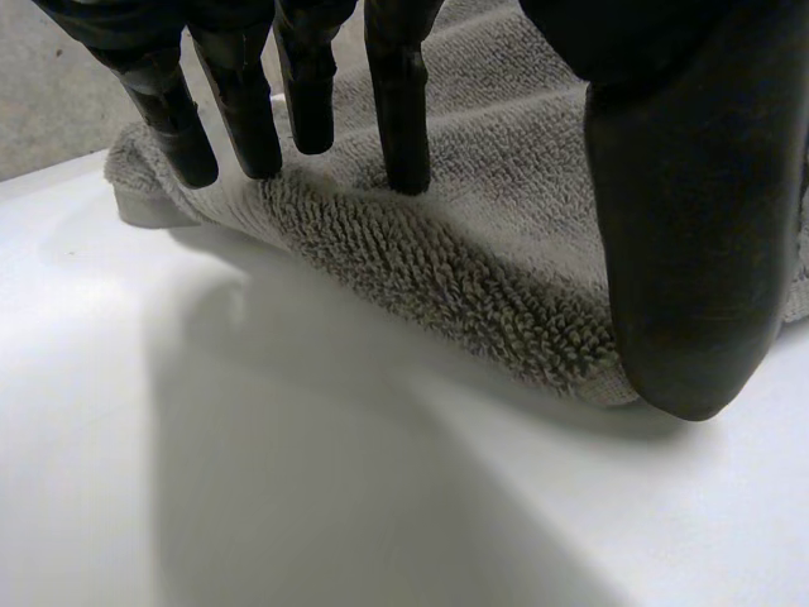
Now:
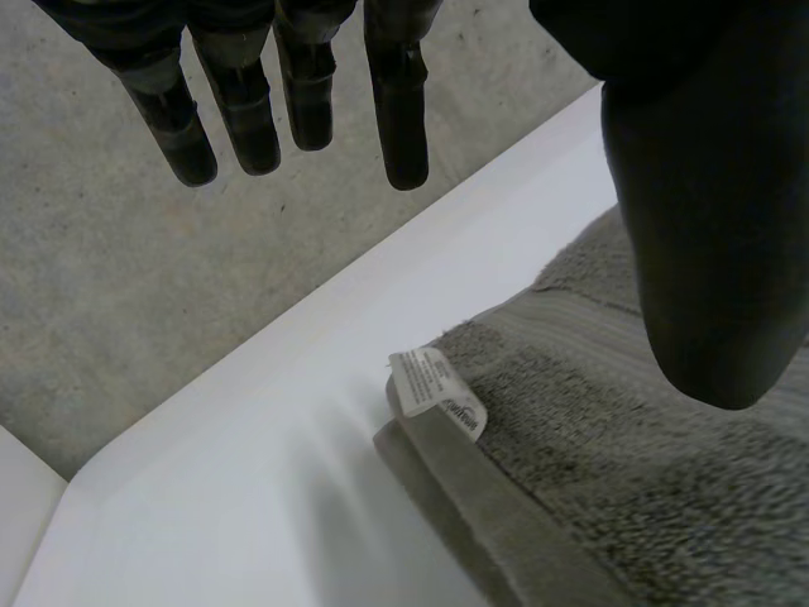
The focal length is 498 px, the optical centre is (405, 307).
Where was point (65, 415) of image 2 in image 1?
out of view
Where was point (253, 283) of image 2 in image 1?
[7, 126]
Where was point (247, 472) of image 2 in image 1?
out of view
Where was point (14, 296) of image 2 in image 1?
out of view
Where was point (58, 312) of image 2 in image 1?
out of view
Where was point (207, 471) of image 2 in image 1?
out of view
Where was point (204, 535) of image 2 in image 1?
out of view
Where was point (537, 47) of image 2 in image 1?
out of view
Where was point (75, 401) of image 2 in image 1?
out of view
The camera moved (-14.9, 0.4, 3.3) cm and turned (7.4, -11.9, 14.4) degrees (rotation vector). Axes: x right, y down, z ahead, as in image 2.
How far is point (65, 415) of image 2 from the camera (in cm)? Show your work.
In image 1: out of view, so can't triangulate
Depth by eye ≈ 51.4 cm
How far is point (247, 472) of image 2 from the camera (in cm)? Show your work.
In image 1: out of view, so can't triangulate
Depth by eye ≈ 34.9 cm
